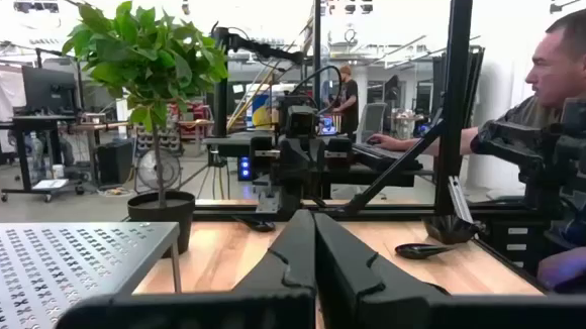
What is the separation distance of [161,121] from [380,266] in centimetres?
56.3

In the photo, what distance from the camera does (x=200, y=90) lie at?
1.893ft

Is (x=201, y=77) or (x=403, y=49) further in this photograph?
(x=403, y=49)

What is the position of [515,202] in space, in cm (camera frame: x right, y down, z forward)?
(60.5, 10.3, 89.1)

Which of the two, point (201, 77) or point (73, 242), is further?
point (201, 77)

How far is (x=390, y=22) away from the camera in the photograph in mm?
4542

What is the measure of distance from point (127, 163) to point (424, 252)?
4134mm

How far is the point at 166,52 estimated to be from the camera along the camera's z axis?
1.575ft

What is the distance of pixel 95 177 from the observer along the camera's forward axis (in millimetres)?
3701

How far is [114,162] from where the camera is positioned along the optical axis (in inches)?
147.69

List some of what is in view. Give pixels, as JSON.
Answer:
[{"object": "person", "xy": [567, 56]}]

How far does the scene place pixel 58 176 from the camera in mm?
3638

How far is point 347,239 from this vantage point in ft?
0.273

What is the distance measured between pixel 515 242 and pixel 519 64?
3.547m

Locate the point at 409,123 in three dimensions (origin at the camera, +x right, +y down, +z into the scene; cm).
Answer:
(152.2, -53.3, 430.9)

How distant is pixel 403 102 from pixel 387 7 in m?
1.304

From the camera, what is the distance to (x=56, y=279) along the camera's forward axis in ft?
0.757
